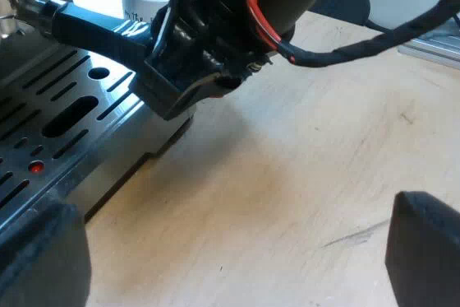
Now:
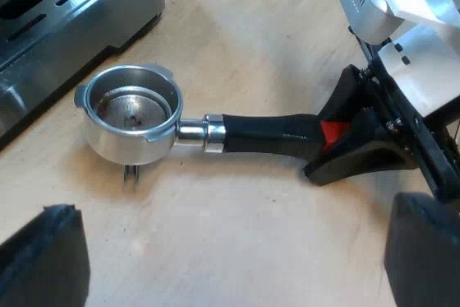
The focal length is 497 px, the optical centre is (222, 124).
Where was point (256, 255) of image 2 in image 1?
out of view
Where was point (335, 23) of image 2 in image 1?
[362, 112]
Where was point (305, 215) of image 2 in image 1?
out of view
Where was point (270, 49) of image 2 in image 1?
[300, 143]
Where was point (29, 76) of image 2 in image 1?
[73, 192]
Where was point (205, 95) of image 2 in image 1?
[240, 195]
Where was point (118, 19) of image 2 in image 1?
[154, 127]
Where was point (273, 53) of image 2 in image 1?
[303, 146]
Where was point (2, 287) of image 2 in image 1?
on the gripper
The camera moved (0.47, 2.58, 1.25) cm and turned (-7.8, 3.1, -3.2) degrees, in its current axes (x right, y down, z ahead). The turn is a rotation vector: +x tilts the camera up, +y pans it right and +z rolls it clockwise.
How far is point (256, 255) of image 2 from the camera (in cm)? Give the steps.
In image 1: out of view, so can't triangulate
Depth by eye ~ 32.9 cm
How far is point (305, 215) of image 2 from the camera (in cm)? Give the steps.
In image 1: out of view, so can't triangulate
Depth by eye ~ 35.4 cm
